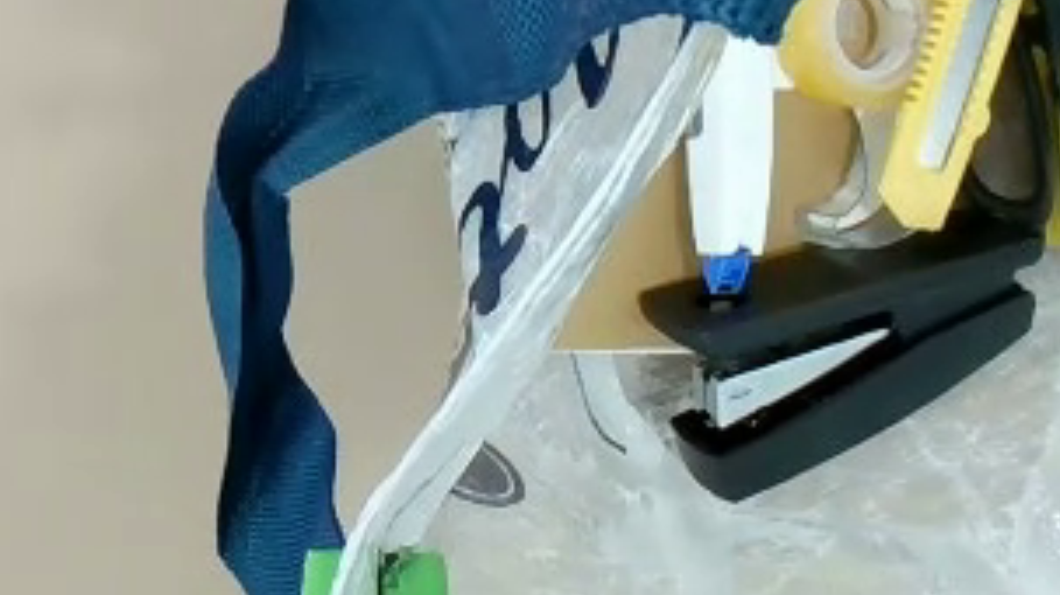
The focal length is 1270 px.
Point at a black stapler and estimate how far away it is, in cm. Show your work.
Location: (841, 337)
Opposite edges: (833, 249), (883, 428)
Apparent size = √((883 − 833)² + (428 − 249)²) = 186 px
Real size ≈ 5.1 cm
Distance = focal length × real size ÷ apparent size = 1270 × 5.1 ÷ 186 = 34.8 cm
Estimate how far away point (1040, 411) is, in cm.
31.9
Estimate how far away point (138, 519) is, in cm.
38.8
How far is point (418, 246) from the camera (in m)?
0.367
